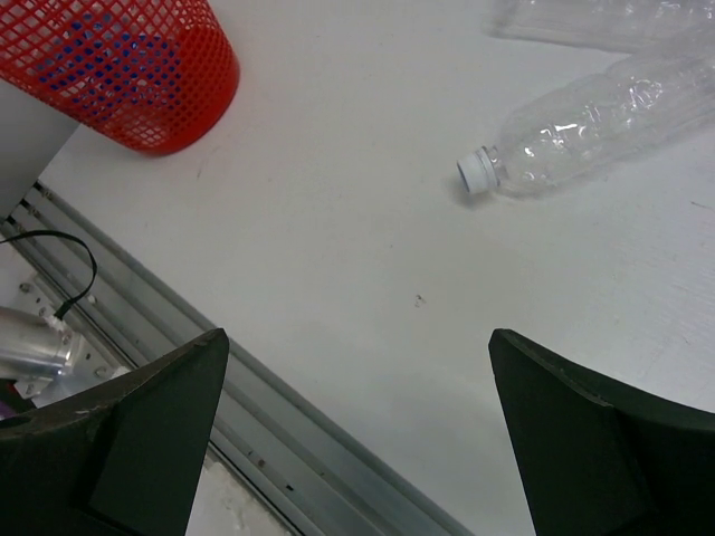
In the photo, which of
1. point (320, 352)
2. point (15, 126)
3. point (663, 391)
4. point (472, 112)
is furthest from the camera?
point (15, 126)

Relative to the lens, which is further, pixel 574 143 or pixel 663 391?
pixel 574 143

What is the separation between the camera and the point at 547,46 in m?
0.395

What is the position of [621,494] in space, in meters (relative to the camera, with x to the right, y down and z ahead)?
(0.044, 0.038, 0.073)

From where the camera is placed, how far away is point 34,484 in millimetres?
64

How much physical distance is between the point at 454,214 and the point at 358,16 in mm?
290

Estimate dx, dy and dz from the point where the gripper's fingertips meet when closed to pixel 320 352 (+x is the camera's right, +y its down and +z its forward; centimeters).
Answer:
(-3.3, 4.4, 21.3)

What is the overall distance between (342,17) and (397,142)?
205 mm

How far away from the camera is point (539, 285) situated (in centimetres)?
32.2

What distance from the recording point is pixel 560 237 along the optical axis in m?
0.329

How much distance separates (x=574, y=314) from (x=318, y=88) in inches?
13.58

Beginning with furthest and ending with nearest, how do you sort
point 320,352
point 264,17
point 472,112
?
point 264,17 → point 472,112 → point 320,352

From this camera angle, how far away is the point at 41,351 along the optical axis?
0.419m

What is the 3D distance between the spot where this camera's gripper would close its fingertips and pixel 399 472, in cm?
20.1

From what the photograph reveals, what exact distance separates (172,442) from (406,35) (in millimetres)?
467

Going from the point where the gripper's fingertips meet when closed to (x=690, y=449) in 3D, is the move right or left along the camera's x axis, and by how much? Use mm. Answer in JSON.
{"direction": "right", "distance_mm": 45}

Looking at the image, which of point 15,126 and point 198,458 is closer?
point 198,458

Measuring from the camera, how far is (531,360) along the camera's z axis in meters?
0.112

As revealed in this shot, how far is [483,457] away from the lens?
0.963 ft

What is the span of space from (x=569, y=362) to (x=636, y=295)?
235 mm

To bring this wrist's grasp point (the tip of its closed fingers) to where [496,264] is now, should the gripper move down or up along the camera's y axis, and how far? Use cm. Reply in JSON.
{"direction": "up", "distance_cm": 2.9}

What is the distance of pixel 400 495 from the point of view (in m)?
0.303

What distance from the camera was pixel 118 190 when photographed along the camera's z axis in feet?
1.737

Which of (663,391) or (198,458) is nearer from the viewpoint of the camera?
(198,458)

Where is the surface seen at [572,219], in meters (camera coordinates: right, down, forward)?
(0.159, -0.039, 0.331)

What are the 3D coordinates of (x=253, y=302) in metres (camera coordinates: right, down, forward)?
(-0.101, 0.028, 0.402)

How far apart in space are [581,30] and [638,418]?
42.2 centimetres
